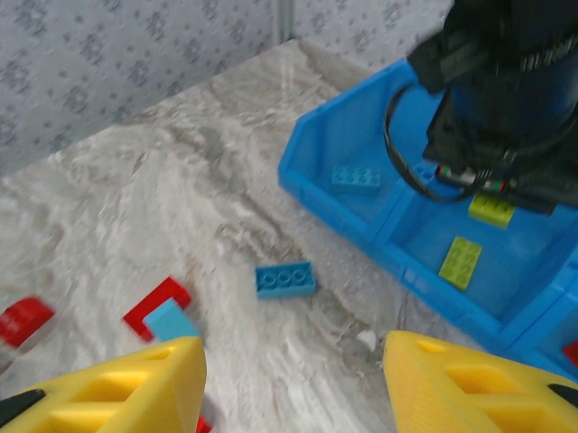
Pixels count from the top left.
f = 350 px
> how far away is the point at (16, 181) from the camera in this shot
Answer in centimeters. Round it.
Roughly 51 centimeters
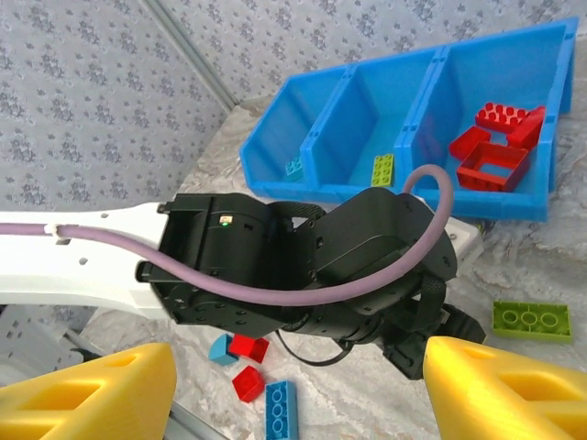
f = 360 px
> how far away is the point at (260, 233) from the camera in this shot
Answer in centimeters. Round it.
Roughly 22 centimeters
